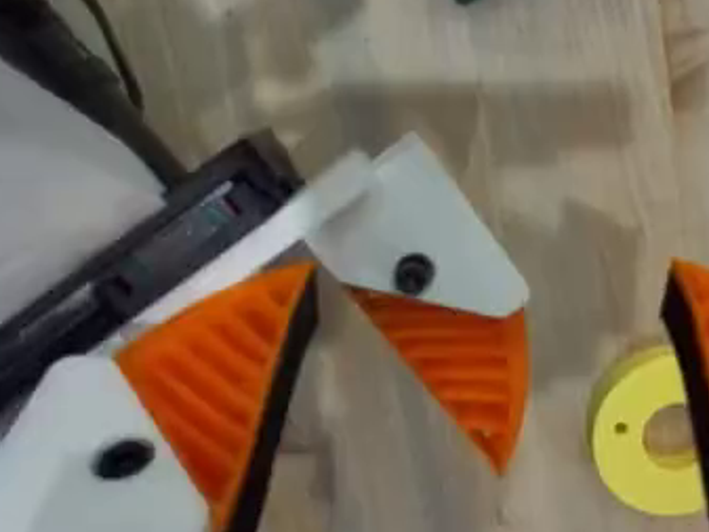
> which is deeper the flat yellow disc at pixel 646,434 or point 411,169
The flat yellow disc at pixel 646,434 is further away.
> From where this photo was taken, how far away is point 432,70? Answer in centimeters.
Around 36.2 cm.
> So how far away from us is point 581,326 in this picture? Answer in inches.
The depth is 15.1 in.
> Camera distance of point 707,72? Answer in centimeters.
I'd estimate 35.4 cm.
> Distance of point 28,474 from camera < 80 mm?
Nope.
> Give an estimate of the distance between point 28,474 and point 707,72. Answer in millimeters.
I get 343 mm.
